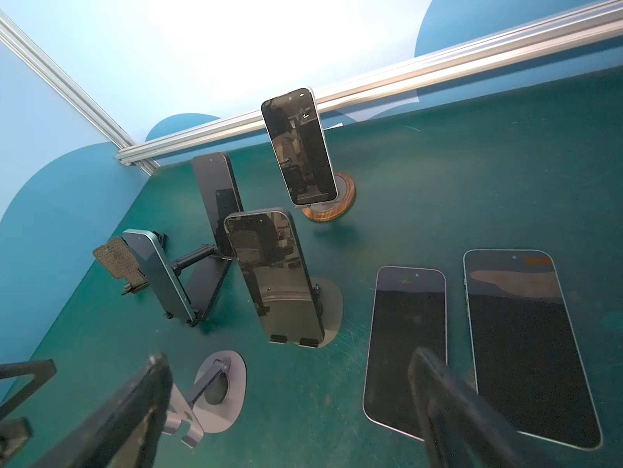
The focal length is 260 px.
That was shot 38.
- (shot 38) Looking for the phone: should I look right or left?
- Right.
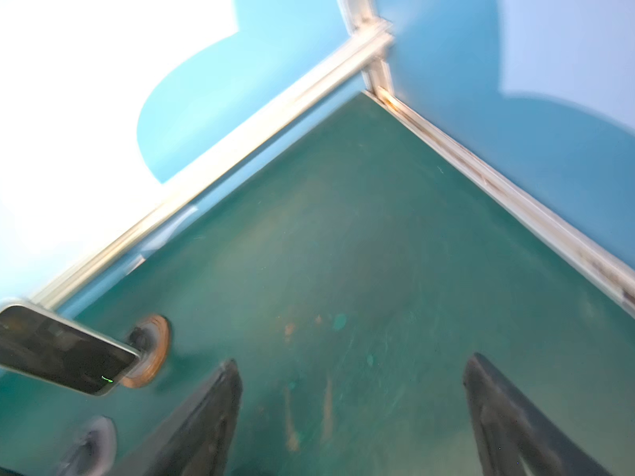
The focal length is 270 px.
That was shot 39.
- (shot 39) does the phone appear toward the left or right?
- Left.
